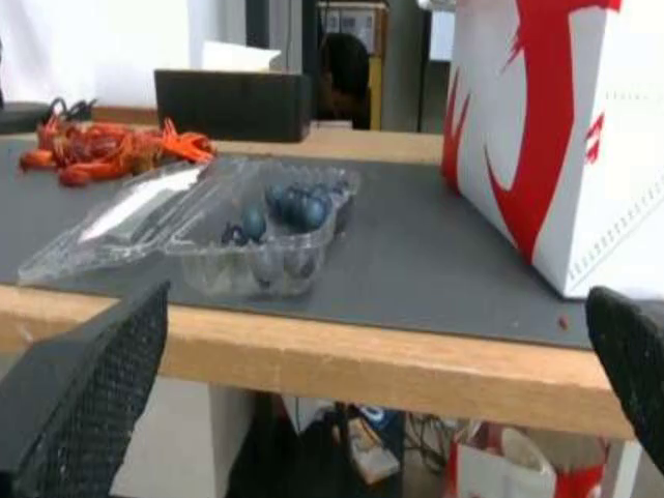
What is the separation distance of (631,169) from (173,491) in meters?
1.16

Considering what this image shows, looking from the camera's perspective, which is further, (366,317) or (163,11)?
(163,11)

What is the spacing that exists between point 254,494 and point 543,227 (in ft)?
3.51

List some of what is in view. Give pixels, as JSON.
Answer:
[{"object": "container", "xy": [250, 237]}]

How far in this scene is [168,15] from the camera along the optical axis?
899 millimetres

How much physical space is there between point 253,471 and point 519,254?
3.414ft

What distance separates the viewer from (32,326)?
0.972 feet

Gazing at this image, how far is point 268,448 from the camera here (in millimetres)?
1272

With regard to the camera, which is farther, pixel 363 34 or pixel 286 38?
pixel 363 34

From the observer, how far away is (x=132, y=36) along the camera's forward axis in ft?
3.00

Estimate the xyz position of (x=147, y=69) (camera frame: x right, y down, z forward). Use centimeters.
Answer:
(-33.6, -24.3, 92.1)

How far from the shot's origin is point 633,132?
0.971ft

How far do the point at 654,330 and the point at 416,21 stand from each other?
2.77m

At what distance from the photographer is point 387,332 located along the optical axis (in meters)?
0.29

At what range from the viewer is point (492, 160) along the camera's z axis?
1.341ft

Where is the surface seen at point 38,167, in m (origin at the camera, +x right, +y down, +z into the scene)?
(-0.344, -0.071, 0.587)

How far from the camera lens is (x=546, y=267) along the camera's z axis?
33.6 centimetres

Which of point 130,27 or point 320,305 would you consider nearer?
point 320,305
